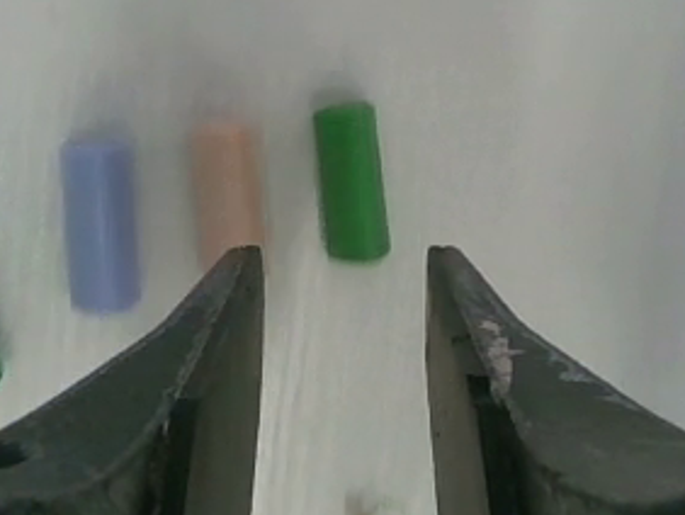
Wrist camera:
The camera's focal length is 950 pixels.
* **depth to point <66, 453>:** 3.0 inches
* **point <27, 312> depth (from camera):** 6.8 inches
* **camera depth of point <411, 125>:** 7.5 inches
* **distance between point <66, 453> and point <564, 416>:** 1.7 inches
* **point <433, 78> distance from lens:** 7.4 inches
